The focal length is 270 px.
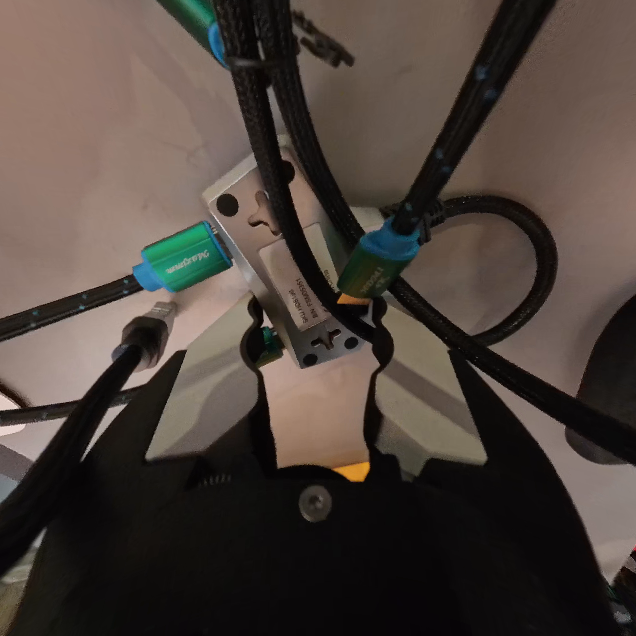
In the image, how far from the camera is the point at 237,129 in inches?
4.36

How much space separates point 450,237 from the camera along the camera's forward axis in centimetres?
13.6

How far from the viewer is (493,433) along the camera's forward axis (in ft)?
0.214

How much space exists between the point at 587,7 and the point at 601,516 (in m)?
0.479

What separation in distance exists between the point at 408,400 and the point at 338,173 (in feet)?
0.330

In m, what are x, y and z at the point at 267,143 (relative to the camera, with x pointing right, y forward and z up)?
(-0.014, 0.071, 0.047)

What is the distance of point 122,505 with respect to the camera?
5.2 centimetres

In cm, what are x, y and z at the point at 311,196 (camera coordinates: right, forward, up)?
(-0.2, 9.4, 4.3)

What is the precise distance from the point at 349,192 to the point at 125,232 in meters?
0.112

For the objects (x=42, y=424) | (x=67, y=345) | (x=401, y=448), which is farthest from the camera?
(x=42, y=424)

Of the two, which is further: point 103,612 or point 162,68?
point 162,68

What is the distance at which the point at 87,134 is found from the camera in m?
0.111

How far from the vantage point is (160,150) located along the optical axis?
115mm

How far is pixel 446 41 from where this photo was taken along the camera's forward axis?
0.097 meters

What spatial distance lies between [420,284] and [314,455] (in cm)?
18.3

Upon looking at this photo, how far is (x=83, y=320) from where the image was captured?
161mm

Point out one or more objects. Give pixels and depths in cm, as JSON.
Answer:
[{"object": "silver switch", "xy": [275, 261], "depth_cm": 10.3}]

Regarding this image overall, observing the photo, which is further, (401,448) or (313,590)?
(401,448)
